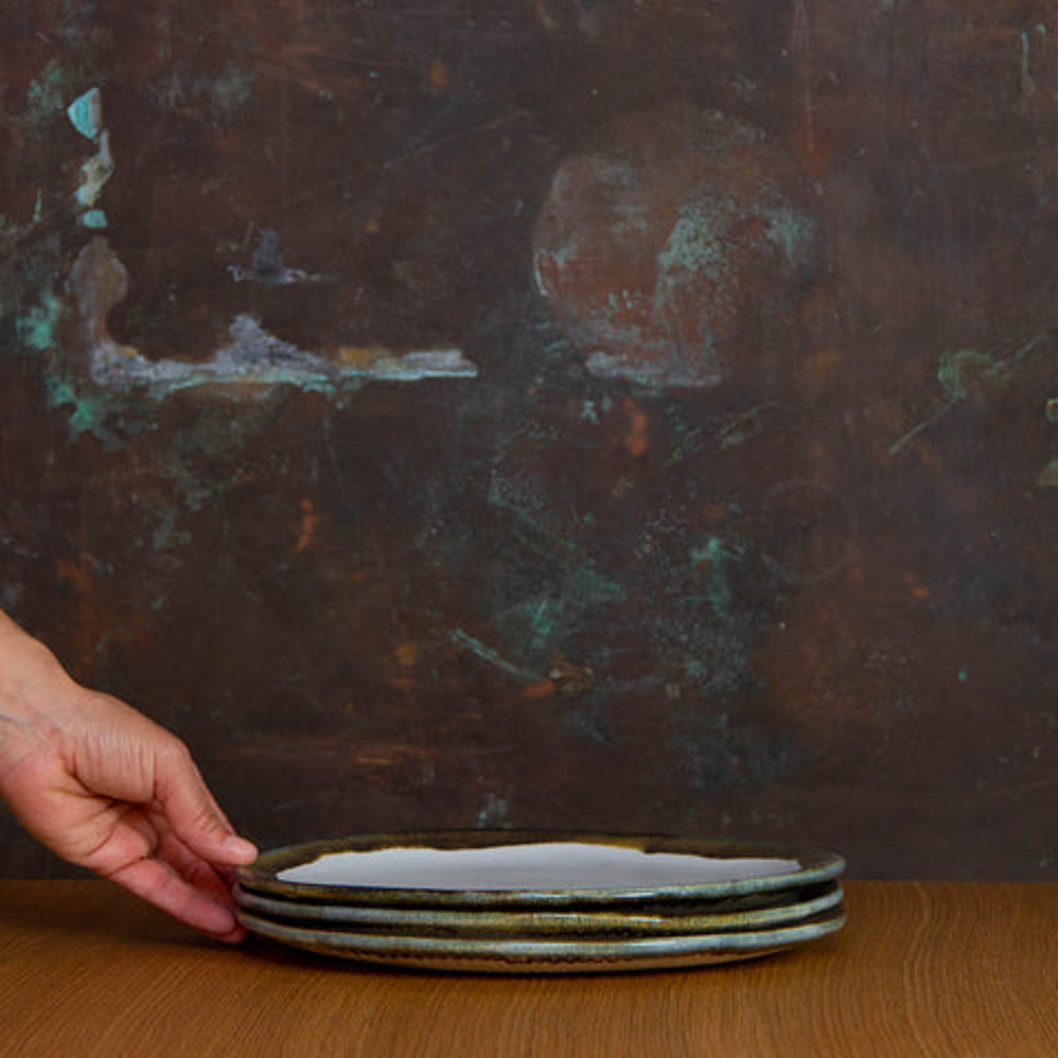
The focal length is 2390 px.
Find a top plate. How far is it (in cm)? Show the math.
Location: (530, 867)
Edge pixels: (239, 871), (843, 867)
Span in pixels = √((843 − 239)² + (871 − 867)²) = 604 px
Real span ≈ 29.6 cm
Distance = focal length × real span ÷ span in pixels = 2390 × 29.6 ÷ 604 = 117.1 cm
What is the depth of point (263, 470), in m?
1.426
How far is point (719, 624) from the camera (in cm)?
140.9
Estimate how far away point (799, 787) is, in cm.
140.5
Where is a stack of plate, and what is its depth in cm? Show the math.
Location: (541, 902)
Edge pixels: (236, 898), (840, 902)
Span in pixels = √((840 − 236)² + (902 − 898)²) = 604 px
Real span ≈ 26.5 cm
Distance = focal length × real span ÷ span in pixels = 2390 × 26.5 ÷ 604 = 104.9 cm
